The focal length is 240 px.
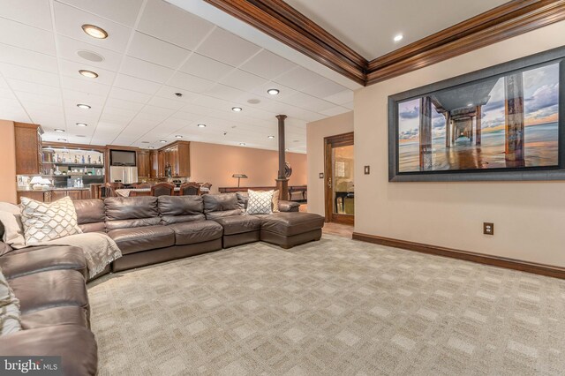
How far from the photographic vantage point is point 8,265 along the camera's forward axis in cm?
170

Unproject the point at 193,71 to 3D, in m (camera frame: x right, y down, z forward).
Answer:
(-1.29, -1.69, 3.52)

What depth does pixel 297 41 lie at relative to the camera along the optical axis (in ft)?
9.20

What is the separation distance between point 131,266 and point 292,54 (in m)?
3.18

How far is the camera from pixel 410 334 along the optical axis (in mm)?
1589

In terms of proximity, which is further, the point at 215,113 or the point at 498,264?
the point at 215,113

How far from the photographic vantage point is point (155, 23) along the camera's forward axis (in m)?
2.49

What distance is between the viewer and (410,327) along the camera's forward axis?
167 centimetres

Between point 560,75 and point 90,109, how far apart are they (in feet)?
23.9

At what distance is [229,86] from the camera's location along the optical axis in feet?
13.2

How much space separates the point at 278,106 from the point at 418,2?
296 centimetres

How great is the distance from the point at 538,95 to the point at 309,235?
314 cm

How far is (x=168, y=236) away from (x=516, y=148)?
413 cm

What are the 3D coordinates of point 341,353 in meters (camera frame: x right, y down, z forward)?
(0.35, 0.98, 1.43)

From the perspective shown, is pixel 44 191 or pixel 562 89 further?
pixel 44 191

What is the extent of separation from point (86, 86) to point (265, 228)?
3.71 metres

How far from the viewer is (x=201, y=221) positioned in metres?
3.69

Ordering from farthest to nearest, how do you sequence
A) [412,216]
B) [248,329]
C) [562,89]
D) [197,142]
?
[197,142] → [412,216] → [562,89] → [248,329]

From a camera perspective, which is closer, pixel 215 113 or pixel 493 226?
pixel 493 226

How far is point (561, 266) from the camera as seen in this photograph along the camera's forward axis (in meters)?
2.44

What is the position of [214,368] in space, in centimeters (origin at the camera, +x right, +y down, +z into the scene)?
(-37, 99, 132)

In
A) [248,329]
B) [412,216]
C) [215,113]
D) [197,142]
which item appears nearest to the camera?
[248,329]

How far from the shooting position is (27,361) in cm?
71
